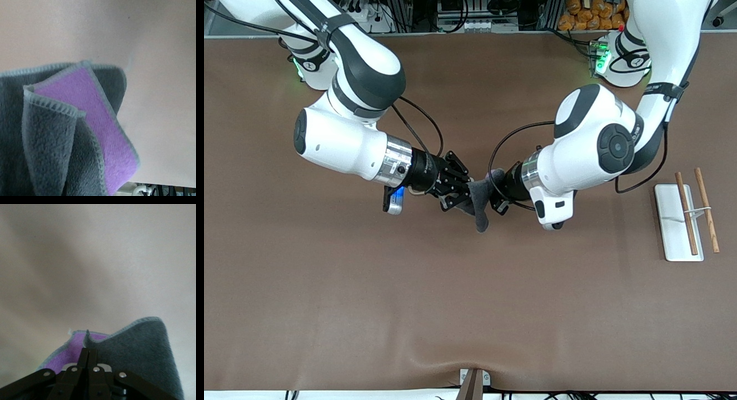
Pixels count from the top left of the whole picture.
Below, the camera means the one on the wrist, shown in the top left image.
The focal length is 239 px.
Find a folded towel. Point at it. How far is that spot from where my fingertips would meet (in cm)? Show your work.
Where the fingertips would meet: at (54, 192), depth: about 16.4 cm
Folded towel: at (50, 141), depth: about 12.8 cm
Forward = object depth - fingertip depth = 12.8 - 16.4 = -3.6 cm
Right of the fingertips: about 0.0 cm
Down from the fingertips: about -4.1 cm
Distance = sqrt(forward^2 + right^2 + down^2) = sqrt((-3.6)^2 + 0.0^2 + (-4.1)^2) = 5.5 cm
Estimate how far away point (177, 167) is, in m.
0.946
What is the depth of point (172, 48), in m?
0.459
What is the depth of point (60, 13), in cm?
42.2
